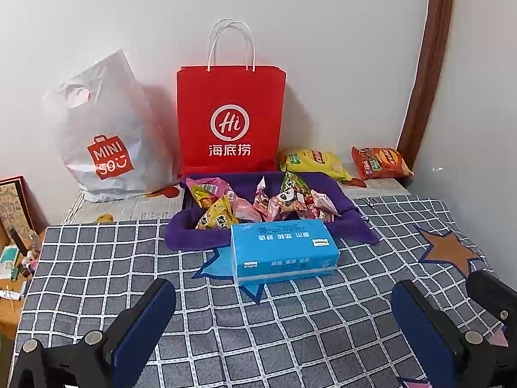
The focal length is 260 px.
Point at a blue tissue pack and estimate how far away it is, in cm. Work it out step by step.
Position in the image: (284, 252)
Edge pixels: (231, 255), (335, 245)
Apparent size = √((335 − 231)² + (255 − 245)²) = 104 px
Actual size ≈ 15.5 cm
Distance = focal length × actual size ÷ apparent size = 260 × 15.5 ÷ 104 = 38.8 cm
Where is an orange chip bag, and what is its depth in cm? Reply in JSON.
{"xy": [380, 162], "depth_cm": 74.0}
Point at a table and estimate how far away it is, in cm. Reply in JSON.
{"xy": [245, 338], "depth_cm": 29.9}
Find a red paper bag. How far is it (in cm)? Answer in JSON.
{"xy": [230, 119], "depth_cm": 53.3}
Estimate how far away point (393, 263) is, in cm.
43.8
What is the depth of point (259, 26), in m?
0.50
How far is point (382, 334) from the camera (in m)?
0.32
